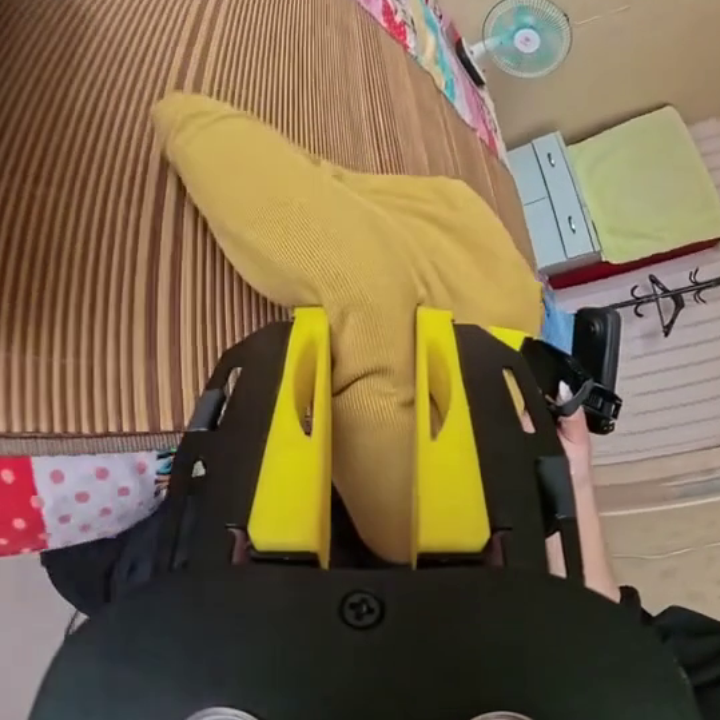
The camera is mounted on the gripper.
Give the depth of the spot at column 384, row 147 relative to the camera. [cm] Looks like 53.3 cm.
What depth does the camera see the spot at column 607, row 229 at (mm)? Around 1786 mm.
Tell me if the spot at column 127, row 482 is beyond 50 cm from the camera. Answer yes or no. No
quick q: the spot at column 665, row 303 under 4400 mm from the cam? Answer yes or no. Yes
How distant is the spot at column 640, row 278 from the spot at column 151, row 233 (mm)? roughly 2564 mm
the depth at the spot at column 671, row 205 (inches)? The spot at column 671, row 205 sits about 60.7 in away.
